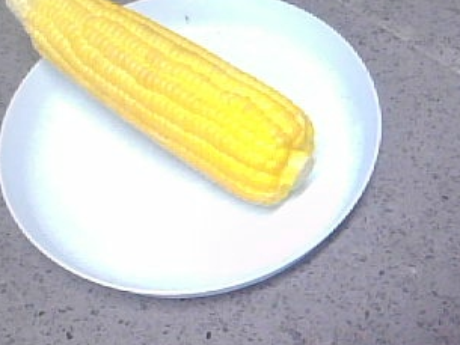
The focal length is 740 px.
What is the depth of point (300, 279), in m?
0.333
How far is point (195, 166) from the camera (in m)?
0.336
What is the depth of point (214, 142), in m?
0.321
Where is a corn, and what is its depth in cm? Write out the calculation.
Pixel: (208, 112)
Edges: (128, 120), (183, 37)
Span in pixels = √((183 - 128)² + (120 - 37)²) = 100 px
Actual span ≈ 4.5 cm
Depth = focal length × actual span / span in pixels = 740 × 4.5 / 100 = 33.3 cm
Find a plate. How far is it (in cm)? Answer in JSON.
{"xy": [101, 199], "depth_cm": 35.6}
